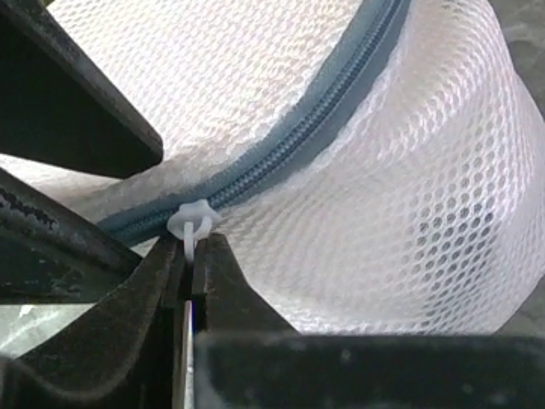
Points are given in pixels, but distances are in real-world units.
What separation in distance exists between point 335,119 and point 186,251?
0.041m

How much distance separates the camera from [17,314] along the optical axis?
0.336m

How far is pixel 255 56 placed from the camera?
0.150 metres

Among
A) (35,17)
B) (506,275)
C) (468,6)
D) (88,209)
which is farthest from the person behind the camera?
(506,275)

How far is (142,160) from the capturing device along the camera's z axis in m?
0.137

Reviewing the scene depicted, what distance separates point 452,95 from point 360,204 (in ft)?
0.109

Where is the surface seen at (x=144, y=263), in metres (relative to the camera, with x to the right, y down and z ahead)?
(-0.024, 0.011, 0.121)

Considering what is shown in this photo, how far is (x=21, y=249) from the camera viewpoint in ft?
0.349

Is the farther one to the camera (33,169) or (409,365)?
(33,169)

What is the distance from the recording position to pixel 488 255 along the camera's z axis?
0.604ft

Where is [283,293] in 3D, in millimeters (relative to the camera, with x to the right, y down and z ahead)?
(2, 21, 156)

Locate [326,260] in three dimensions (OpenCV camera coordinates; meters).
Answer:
(0.012, 0.013, 0.155)

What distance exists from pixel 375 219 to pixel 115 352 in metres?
0.089

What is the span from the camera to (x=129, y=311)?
0.313 feet

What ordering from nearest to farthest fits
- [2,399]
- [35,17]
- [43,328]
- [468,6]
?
[2,399] < [35,17] < [468,6] < [43,328]

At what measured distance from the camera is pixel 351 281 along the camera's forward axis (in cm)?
16.3

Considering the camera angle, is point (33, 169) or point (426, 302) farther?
point (426, 302)

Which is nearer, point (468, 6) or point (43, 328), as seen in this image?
point (468, 6)

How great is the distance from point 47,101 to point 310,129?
52 mm

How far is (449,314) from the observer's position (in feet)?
0.623

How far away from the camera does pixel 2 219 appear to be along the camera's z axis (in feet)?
0.319

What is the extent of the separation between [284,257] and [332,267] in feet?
0.047

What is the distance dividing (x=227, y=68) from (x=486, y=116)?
65 millimetres
